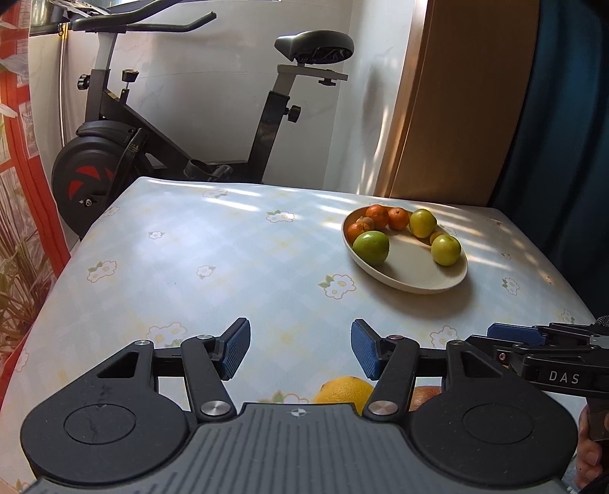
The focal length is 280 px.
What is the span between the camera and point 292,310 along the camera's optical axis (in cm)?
30.9

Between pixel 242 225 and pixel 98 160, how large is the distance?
0.710 meters

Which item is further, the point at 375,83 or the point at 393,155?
the point at 375,83

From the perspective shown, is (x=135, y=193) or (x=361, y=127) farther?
(x=361, y=127)

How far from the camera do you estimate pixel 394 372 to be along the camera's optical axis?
0.252ft

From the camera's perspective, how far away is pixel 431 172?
22.57 inches

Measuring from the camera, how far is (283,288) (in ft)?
1.090

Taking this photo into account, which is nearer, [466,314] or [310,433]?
[310,433]

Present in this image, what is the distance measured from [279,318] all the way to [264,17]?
3.431 ft

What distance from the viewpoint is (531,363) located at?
12.0 cm

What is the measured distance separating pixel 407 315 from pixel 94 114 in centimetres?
100.0

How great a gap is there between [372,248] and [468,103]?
0.433 metres

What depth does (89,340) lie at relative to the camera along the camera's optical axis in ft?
0.762

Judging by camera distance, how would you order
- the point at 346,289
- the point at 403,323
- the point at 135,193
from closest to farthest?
the point at 403,323 < the point at 346,289 < the point at 135,193

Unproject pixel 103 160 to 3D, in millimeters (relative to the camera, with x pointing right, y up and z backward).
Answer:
(-641, 316, -733)

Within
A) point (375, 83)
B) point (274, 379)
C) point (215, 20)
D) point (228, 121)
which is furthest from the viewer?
point (228, 121)

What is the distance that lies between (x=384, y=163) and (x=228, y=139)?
0.707m

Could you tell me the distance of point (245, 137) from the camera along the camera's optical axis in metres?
1.062

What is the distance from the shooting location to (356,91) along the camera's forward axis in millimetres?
789

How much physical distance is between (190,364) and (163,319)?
225 millimetres

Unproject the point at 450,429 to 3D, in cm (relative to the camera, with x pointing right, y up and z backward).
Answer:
(3.4, -3.8, -4.8)

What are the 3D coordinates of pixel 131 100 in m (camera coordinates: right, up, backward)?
(-0.678, 0.631, -0.874)

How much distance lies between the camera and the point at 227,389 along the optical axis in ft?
0.747
